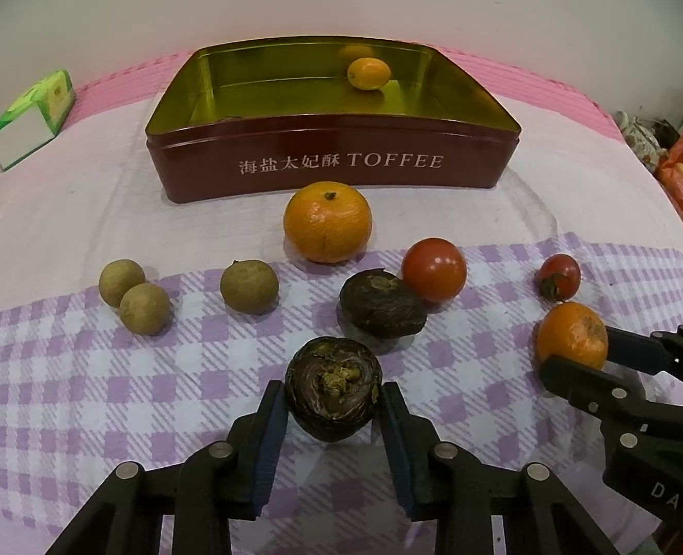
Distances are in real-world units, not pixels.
### Pixel column 238, row 400 from pixel column 275, row 374, distance?
2.0 cm

### Camera-to-pixel column 275, row 374 range?
12.8 cm

### Range to pixel column 160, row 452?
10.3 cm

### Pixel column 281, row 144 is how far from the camera?
15.7 cm

### Estimate how far from the lens pixel column 148, row 119 is.
23.2 cm

### Checking: how far is pixel column 420, row 148 from my camera right now?
17.3 cm

### From this vantage point, how far off is pixel column 414, row 339?
14.2 cm

### distance camera pixel column 238, row 400
12.0 cm

